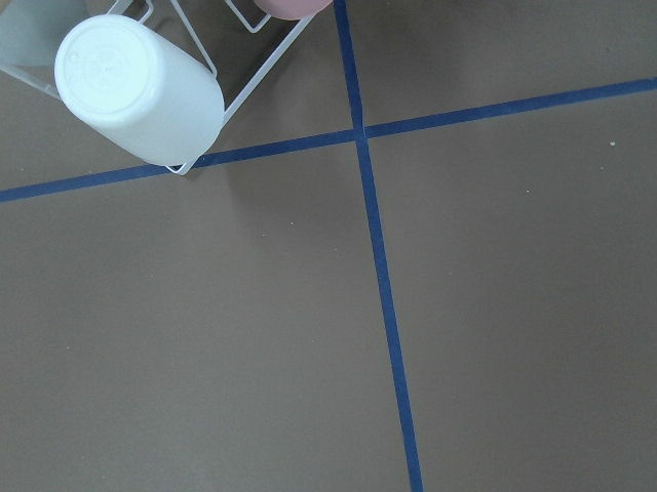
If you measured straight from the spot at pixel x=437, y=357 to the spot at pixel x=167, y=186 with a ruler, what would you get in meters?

About 0.264 m.

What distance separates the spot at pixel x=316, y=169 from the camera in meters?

About 0.391 m.

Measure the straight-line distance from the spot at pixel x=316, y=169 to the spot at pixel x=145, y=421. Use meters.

About 0.257 m.

